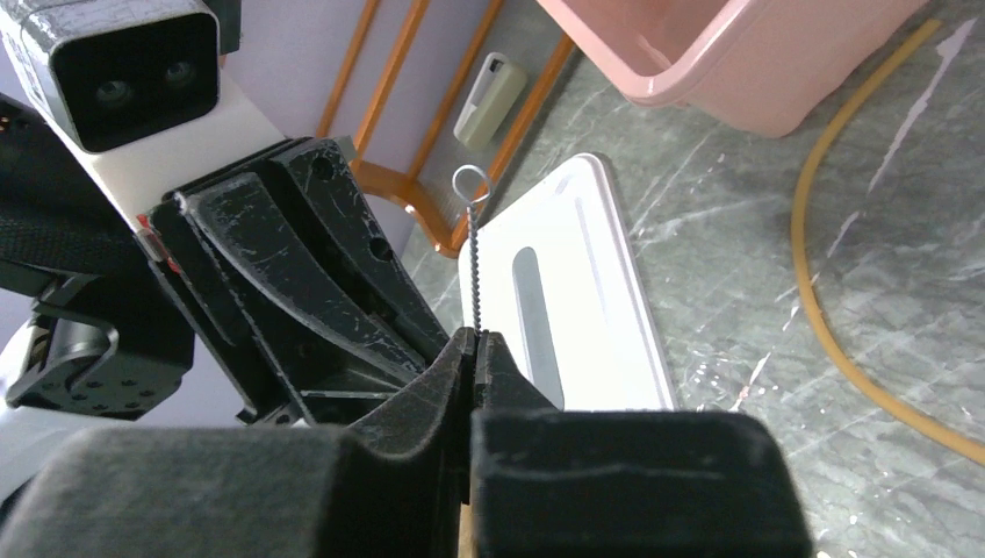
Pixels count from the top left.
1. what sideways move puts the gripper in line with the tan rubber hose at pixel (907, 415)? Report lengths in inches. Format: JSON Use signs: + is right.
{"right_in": 8.7}
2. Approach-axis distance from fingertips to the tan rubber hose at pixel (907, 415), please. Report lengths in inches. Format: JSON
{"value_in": 1.3}
